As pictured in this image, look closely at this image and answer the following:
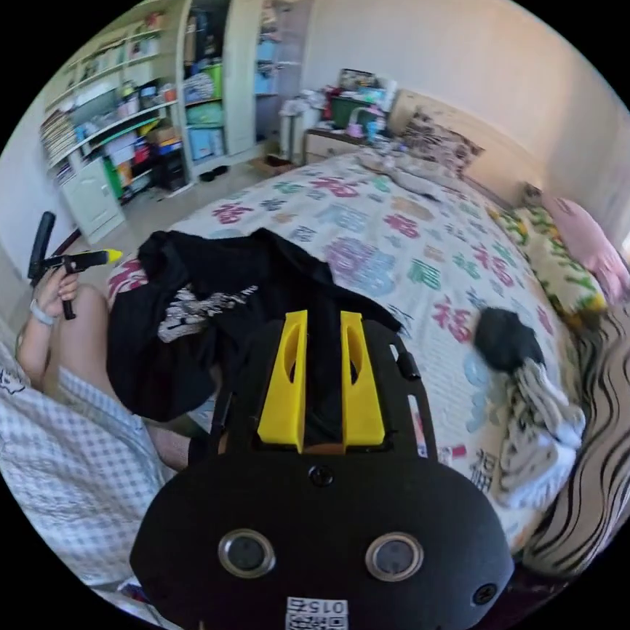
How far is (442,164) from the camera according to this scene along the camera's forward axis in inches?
46.79

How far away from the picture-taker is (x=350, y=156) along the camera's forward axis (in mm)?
1119

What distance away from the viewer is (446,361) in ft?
1.246

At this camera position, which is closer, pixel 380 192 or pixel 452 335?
pixel 452 335

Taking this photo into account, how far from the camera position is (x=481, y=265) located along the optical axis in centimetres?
60.0

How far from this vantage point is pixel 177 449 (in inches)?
16.19

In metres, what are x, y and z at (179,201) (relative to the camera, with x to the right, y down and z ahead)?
(-1.318, -1.090, 1.564)

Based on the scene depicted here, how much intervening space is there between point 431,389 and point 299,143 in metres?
2.267

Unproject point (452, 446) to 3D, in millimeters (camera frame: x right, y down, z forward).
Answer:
(260, 250, 287)

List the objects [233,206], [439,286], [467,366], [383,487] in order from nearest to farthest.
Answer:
[383,487], [467,366], [439,286], [233,206]

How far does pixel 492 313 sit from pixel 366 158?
1188 mm

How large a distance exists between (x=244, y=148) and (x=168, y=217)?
52.43 inches

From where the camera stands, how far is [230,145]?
175.7 cm

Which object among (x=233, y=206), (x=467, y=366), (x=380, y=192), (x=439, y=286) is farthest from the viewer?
(x=380, y=192)

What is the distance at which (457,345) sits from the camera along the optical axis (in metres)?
0.404

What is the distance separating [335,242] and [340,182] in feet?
1.534

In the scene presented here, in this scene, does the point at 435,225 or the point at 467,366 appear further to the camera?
the point at 435,225

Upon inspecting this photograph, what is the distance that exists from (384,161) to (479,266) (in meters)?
0.867

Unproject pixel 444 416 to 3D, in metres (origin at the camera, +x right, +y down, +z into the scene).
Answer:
(0.249, 0.196, 0.318)

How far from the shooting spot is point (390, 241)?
584 mm

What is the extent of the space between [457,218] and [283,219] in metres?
0.851

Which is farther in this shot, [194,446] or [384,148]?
[384,148]

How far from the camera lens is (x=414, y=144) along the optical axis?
1210mm
